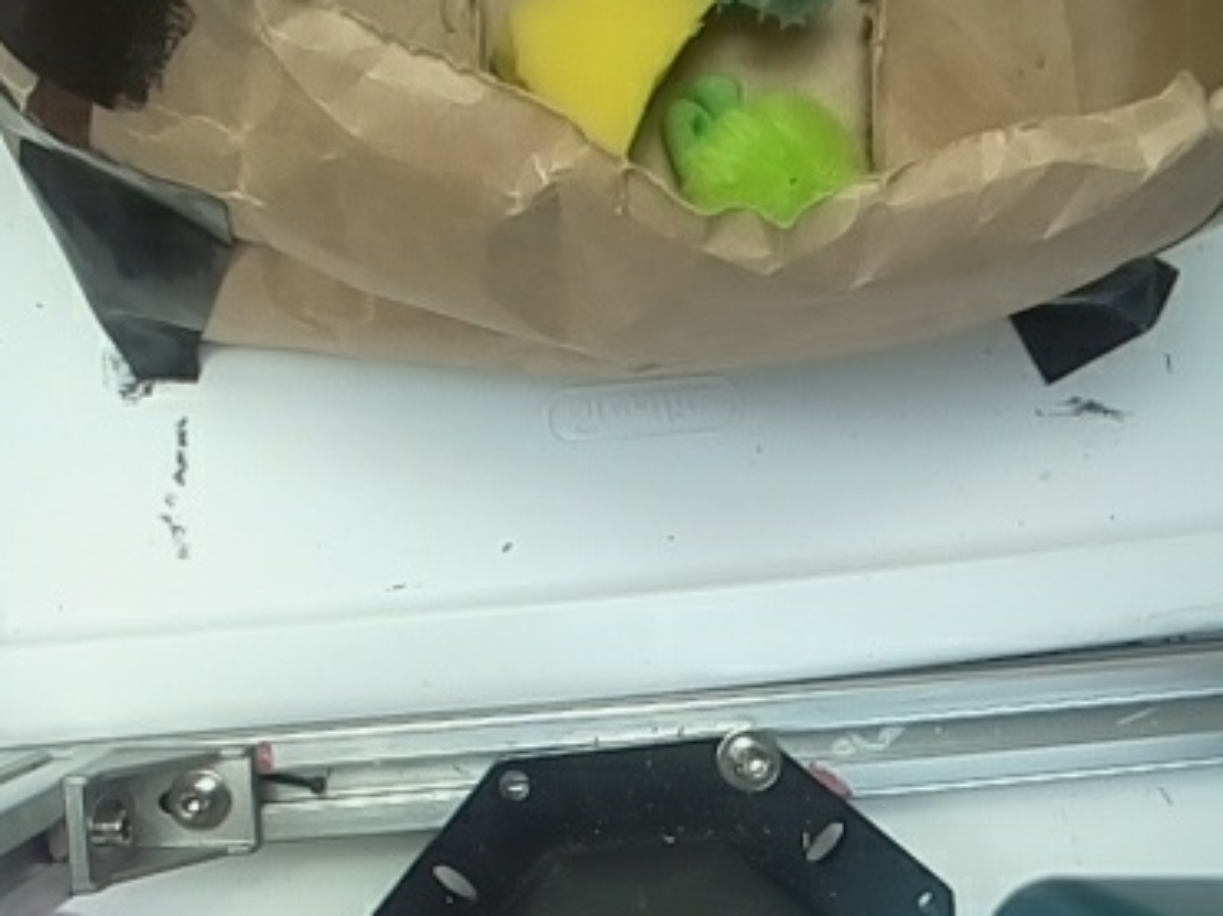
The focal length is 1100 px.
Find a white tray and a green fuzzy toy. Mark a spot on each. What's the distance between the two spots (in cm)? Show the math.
White tray: pixel (609, 504), depth ≈ 28.8 cm
Green fuzzy toy: pixel (768, 147), depth ≈ 26.4 cm
Gap across the image ≈ 9.3 cm
Depth gap = 28.8 - 26.4 = 2.4 cm
Total distance = √(gap across the image² + depth gap²) = √(9.3² + 2.4²) = 9.6 cm
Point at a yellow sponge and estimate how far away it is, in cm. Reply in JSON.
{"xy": [603, 31], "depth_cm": 25.8}
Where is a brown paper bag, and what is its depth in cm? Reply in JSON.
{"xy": [513, 223], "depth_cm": 16.4}
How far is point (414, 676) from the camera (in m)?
0.290
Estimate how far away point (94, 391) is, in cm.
29.5
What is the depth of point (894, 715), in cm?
28.3
